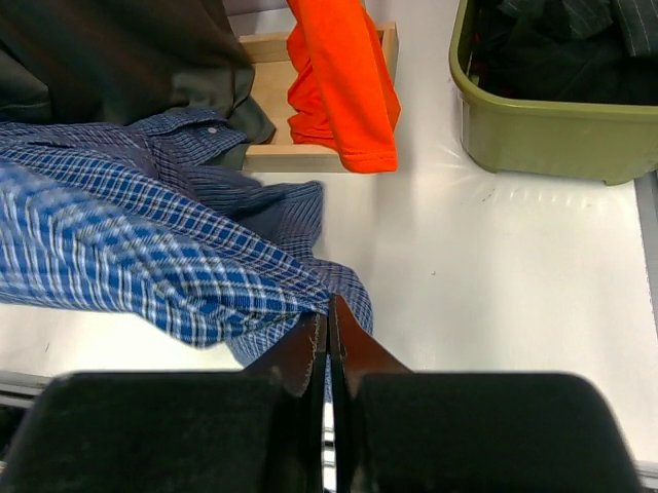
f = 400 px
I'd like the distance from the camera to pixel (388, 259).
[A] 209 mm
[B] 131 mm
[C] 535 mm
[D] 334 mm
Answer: [C] 535 mm
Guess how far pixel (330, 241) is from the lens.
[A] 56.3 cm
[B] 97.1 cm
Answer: [A] 56.3 cm
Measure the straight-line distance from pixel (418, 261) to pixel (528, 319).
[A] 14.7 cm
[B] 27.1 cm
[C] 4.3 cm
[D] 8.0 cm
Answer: [A] 14.7 cm
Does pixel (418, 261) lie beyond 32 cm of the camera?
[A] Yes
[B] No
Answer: [A] Yes
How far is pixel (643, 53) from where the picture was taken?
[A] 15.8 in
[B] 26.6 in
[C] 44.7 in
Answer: [A] 15.8 in
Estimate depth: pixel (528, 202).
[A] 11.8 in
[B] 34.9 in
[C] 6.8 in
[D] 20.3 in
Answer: [D] 20.3 in
